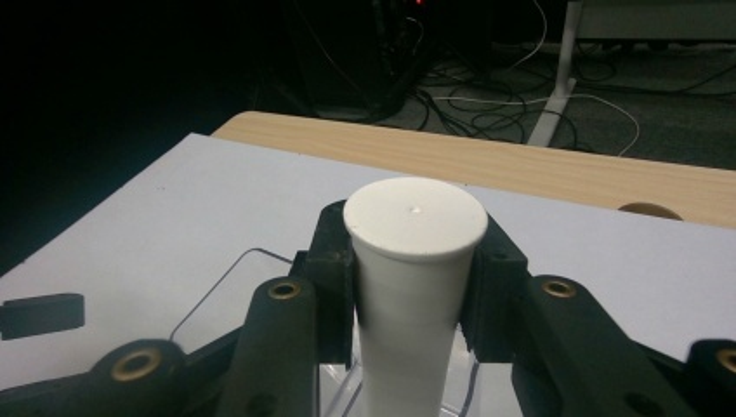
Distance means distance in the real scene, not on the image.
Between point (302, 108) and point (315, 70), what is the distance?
148 millimetres

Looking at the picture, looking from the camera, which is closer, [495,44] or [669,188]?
[669,188]

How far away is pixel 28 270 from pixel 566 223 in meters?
0.51

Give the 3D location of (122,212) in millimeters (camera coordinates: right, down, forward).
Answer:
(-278, 6, 426)

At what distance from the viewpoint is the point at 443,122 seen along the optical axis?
1392 mm

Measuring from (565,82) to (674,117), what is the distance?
34.3 centimetres

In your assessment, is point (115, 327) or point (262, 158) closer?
point (115, 327)

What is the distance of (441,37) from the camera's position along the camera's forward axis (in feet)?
5.28

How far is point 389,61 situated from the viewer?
139.2cm

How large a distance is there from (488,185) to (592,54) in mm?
1566

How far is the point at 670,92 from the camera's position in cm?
127.2

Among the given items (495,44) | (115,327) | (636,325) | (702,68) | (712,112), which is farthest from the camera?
(495,44)

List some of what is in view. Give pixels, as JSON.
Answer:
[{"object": "cylinder", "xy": [415, 218]}]

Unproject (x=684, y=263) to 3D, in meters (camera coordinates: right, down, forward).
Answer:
(0.210, 0.037, 0.247)

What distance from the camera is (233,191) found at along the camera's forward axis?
1.361ft

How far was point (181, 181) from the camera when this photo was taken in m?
0.45

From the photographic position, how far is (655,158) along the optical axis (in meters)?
1.08

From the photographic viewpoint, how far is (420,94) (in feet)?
5.06
